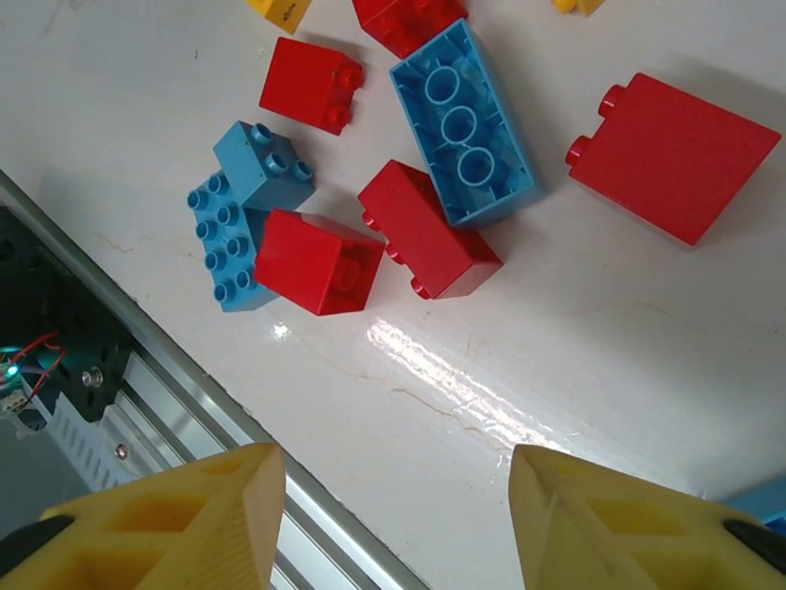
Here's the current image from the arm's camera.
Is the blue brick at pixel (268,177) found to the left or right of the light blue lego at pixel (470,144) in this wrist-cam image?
left
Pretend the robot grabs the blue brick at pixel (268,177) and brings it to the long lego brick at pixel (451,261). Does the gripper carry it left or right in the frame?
right
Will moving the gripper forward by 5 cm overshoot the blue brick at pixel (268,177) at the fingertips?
nope
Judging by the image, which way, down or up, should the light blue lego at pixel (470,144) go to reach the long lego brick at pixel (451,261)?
down
